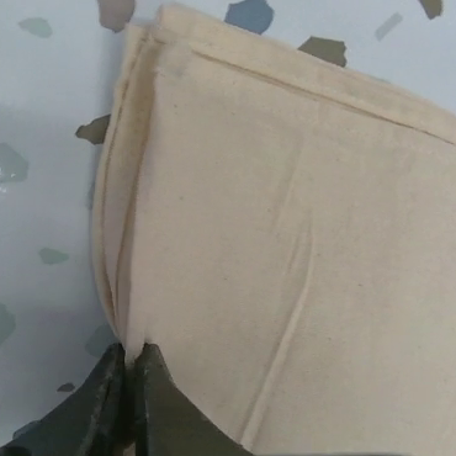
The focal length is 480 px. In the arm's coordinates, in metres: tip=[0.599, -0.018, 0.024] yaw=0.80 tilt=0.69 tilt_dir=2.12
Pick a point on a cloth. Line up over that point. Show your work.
Cloth: at (324, 247)
Going straight down, the gripper lands at: (134, 346)
Gap right in the picture ≈ 0.062 m
Gap up in the picture ≈ 0.031 m
Picture right, in the arm's axes = (cos(yaw), sin(yaw)) = (cos(0.80), sin(0.80)) = (0.697, 0.717)
Picture up, in the arm's axes = (-sin(yaw), cos(yaw)) = (-0.717, 0.697)
Move = gap right × picture right + gap up × picture up = 0.062 × (0.697, 0.717) + 0.031 × (-0.717, 0.697) = (0.021, 0.066) m
Target = tip + move = (0.599, -0.018) + (0.021, 0.066) = (0.620, 0.048) m
Length of the move = √(0.021² + 0.066²) = 0.069 m
Lined up to begin with (within 0.02 m)? 0.069 ≥ 0.02, so no
